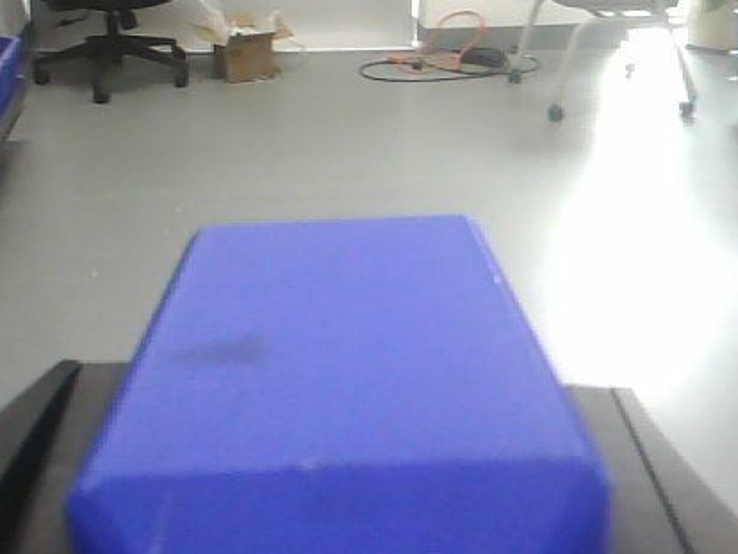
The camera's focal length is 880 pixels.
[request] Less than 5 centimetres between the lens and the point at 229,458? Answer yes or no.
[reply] no
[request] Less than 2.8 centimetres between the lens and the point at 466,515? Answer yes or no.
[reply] no
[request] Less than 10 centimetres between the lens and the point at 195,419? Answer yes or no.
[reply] yes
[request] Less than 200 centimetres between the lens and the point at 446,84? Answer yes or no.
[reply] no
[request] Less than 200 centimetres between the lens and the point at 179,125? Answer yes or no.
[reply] no
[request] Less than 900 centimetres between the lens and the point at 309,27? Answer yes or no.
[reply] yes
